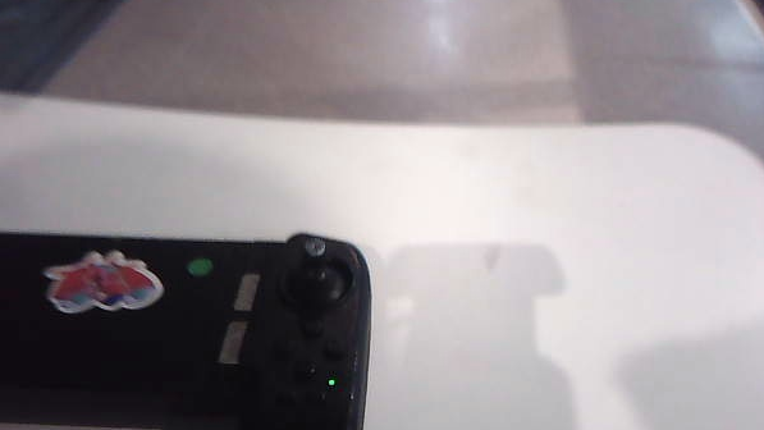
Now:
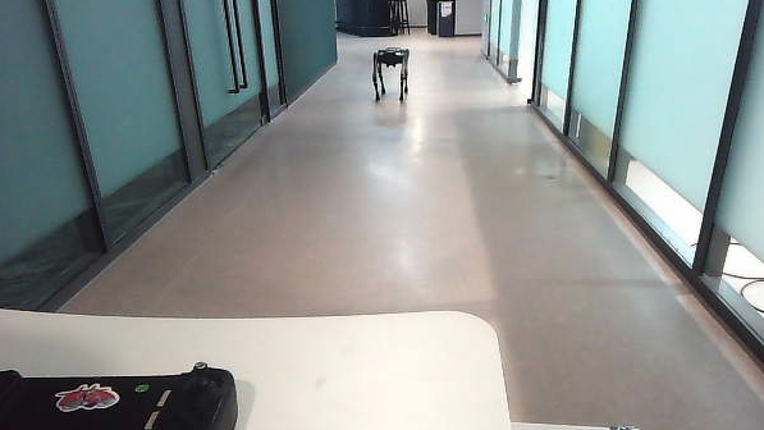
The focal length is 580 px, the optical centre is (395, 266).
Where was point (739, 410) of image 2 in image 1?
out of view
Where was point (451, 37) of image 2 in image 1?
out of view
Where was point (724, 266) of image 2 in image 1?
out of view
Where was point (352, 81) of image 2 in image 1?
out of view
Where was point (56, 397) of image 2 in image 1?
[47, 278]
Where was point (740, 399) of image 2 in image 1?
out of view
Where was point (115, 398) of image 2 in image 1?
[156, 288]
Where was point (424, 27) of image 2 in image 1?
out of view
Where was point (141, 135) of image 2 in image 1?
out of view
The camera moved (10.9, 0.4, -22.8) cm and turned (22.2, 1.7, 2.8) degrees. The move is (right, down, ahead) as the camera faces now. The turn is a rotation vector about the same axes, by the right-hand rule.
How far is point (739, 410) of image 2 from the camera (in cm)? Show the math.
In image 1: out of view, so can't triangulate
Depth by eye ~ 150.4 cm
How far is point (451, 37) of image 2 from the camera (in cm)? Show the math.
In image 1: out of view, so can't triangulate
Depth by eye ~ 750.3 cm
